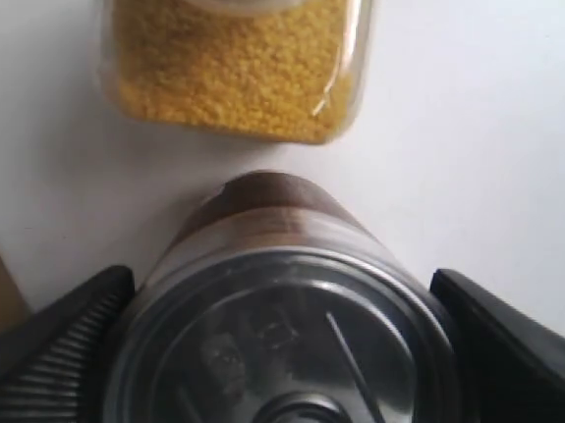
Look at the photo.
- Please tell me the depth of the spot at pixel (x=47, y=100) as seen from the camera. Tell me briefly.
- 21.5 centimeters or so.
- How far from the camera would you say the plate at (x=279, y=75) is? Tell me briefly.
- I can't spot any plate.
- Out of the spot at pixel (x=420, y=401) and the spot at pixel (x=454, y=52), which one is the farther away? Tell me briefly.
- The farther one is the spot at pixel (x=454, y=52).
